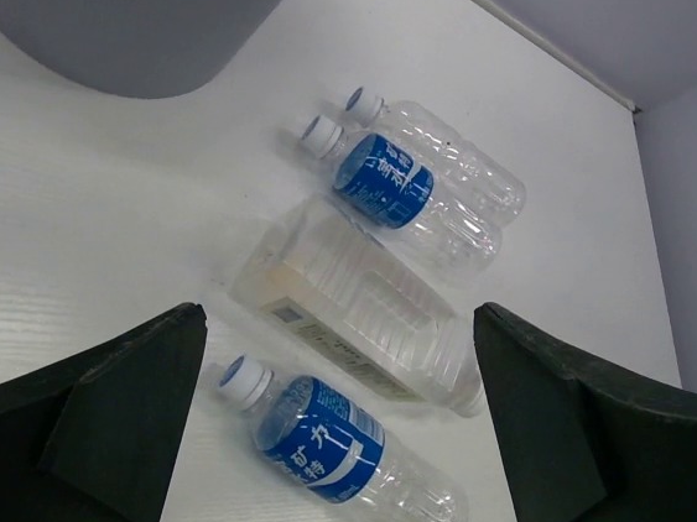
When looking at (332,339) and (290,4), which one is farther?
(290,4)

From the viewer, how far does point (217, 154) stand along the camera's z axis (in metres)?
0.382

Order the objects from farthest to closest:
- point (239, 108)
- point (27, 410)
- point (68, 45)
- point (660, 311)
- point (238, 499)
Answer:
point (660, 311), point (239, 108), point (238, 499), point (68, 45), point (27, 410)

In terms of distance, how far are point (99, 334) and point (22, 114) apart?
5.89 inches

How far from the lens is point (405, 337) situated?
349 mm

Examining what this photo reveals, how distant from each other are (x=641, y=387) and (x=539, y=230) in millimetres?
568

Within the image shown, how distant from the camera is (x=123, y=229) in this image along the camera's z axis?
32.8 cm

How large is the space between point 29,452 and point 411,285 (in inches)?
11.92

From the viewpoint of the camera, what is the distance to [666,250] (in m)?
0.840

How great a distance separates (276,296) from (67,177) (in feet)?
0.513

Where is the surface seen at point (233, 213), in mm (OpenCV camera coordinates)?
(-89, -37, 377)

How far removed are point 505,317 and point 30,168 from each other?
0.310 metres

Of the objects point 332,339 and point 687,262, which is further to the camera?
point 687,262

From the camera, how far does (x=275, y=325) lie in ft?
1.231

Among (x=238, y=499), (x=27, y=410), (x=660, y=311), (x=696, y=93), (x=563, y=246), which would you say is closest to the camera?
(x=27, y=410)

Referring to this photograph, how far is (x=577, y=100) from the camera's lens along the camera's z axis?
761mm

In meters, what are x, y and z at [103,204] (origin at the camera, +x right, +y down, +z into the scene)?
(-0.164, -0.038, 0.325)

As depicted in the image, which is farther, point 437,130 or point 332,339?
point 437,130

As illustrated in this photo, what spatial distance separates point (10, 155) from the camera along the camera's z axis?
0.301 metres

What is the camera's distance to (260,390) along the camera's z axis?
0.312 metres

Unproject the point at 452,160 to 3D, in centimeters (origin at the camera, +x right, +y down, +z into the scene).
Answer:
(9.8, -9.5, 45.5)

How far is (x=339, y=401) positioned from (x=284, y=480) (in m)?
0.078

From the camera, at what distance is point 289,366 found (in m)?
0.374
